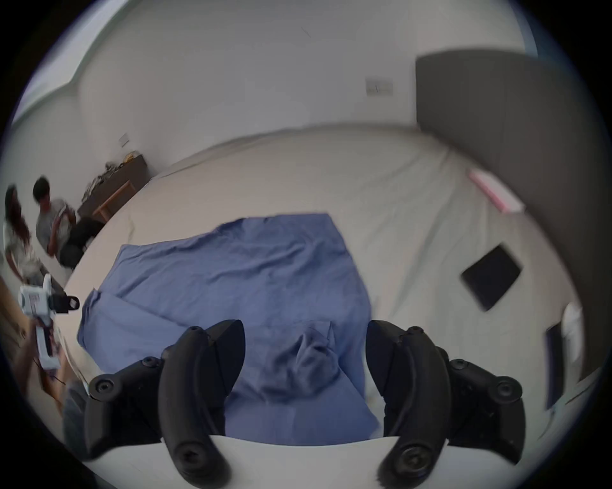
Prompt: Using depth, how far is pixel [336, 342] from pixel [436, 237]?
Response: roughly 25.0 centimetres

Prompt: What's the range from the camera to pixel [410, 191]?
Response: roughly 37.5 centimetres

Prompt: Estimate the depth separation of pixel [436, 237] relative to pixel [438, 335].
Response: roughly 10.3 centimetres

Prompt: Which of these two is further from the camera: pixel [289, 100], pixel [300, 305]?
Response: pixel [289, 100]

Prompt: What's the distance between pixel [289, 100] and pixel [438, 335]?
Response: roughly 126.4 centimetres

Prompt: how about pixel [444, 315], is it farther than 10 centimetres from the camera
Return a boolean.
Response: true

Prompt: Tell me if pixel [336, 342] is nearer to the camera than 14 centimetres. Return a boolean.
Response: false

